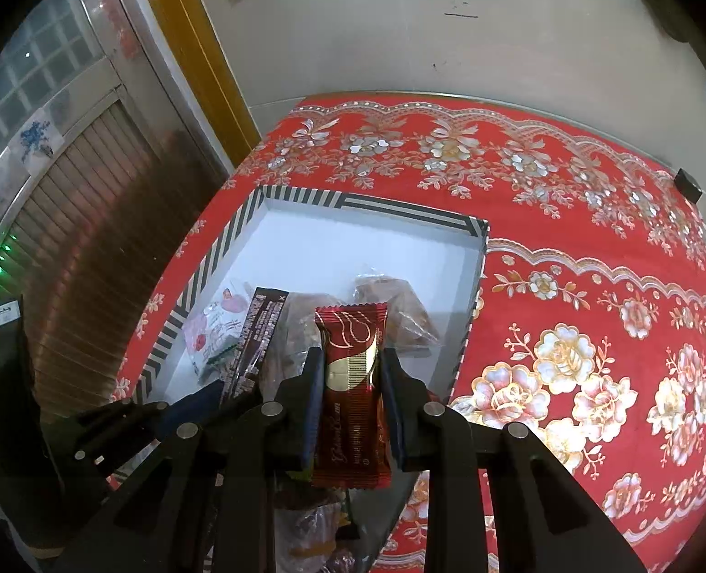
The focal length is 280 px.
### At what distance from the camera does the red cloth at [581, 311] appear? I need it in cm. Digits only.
18.0

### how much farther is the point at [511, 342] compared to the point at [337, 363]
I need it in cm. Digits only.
6.7

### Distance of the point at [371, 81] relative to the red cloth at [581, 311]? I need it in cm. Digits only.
48.5

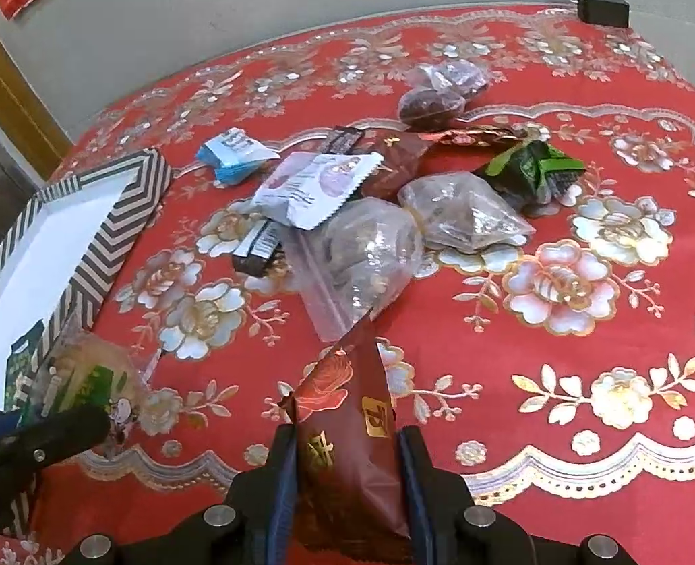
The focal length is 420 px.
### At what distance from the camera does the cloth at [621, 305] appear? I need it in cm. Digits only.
17.5

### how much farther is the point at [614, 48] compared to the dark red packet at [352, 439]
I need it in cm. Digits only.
24.0

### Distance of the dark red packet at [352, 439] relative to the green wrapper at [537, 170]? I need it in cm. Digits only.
17.9

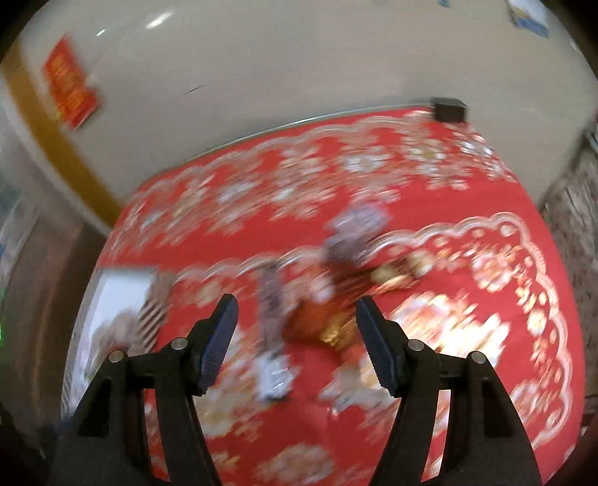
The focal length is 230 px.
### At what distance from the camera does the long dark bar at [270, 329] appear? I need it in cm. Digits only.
20.0

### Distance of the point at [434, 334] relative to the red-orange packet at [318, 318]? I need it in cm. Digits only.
10.4

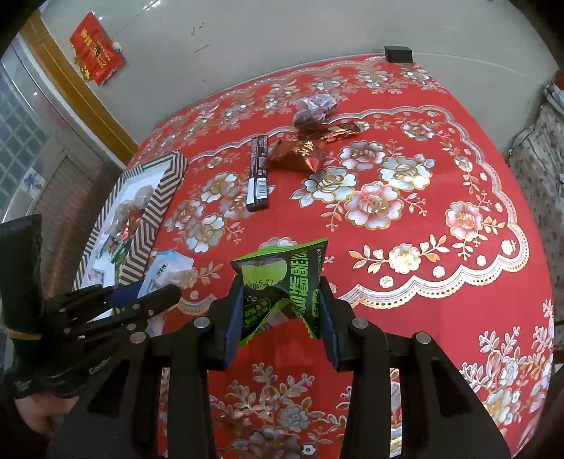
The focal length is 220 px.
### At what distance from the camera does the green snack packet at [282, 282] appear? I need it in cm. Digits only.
10.4

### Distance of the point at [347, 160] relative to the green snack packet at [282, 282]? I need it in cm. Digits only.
19.7

